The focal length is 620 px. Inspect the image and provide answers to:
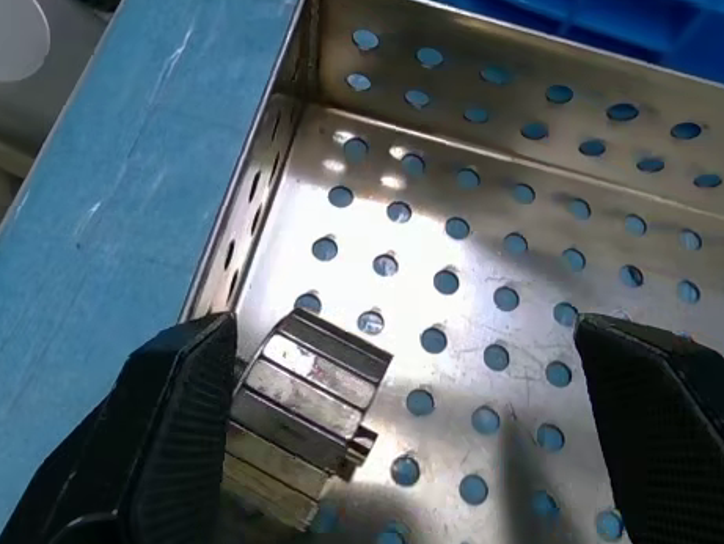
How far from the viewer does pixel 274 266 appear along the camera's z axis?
140 millimetres

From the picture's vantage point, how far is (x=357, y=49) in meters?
0.139

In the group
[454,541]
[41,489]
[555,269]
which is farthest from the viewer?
[555,269]

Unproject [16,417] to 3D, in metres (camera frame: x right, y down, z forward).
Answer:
(-0.071, 0.030, 0.123)

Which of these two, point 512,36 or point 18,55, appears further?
point 18,55

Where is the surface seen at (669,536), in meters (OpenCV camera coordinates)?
(0.037, 0.032, 0.075)

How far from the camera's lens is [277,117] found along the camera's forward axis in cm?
12.9

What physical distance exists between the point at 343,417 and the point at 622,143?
9.1cm

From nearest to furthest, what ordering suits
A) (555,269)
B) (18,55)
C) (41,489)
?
(41,489)
(555,269)
(18,55)

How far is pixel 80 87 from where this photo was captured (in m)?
0.157

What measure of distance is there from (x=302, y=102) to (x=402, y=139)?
0.088ft

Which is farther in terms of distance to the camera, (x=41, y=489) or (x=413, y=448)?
(x=413, y=448)

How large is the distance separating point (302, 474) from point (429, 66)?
90mm

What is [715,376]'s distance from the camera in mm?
76

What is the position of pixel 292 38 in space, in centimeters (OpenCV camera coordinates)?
(-1.4, -4.6, 12.1)

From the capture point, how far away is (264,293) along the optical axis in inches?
5.41

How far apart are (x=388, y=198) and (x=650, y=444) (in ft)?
0.283

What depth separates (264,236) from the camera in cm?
14.3

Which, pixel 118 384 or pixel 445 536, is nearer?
pixel 118 384

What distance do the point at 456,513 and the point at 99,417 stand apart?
3.16 inches

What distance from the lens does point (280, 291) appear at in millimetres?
138

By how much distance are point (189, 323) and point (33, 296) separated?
0.198 feet

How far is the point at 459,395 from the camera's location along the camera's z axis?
13.4 cm
